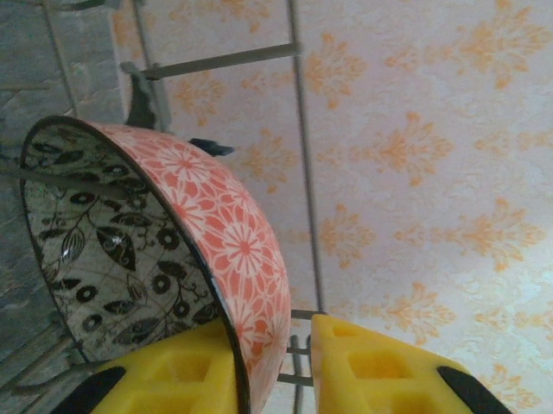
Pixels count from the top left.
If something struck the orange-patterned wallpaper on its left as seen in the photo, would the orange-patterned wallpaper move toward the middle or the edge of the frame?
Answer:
the edge
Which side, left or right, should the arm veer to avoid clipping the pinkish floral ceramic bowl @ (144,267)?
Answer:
right
